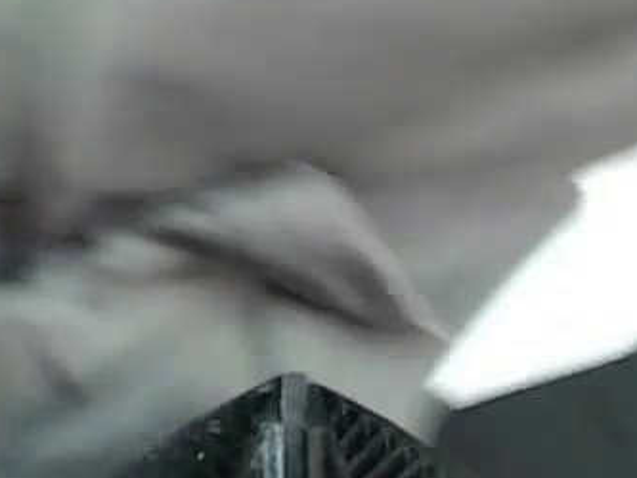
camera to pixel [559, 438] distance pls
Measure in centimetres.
17.2 cm
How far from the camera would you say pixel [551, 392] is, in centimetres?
17.0 cm
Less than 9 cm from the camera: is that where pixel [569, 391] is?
no
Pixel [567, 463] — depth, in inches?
6.8 in
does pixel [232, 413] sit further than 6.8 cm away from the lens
yes
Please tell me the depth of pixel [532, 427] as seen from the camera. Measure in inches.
6.8 in
